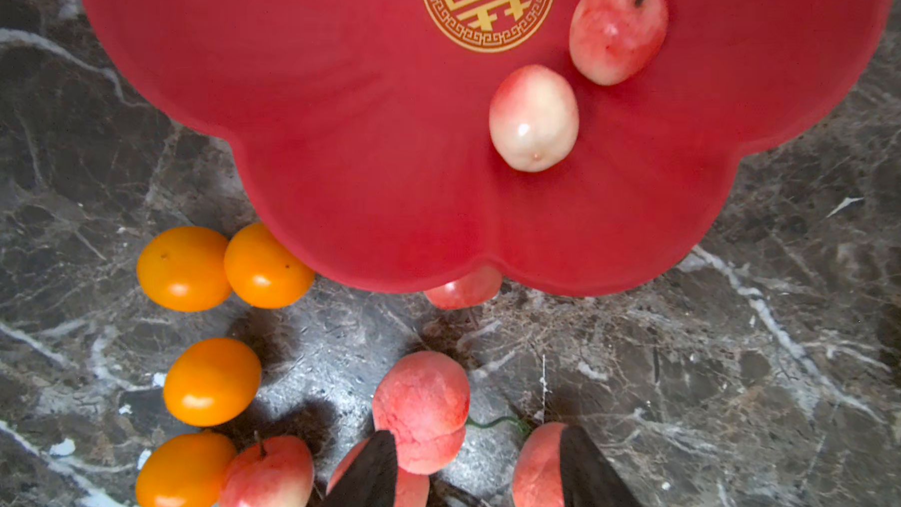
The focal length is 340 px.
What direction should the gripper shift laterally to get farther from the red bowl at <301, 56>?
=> right
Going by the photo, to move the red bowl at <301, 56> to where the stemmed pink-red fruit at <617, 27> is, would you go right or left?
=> right
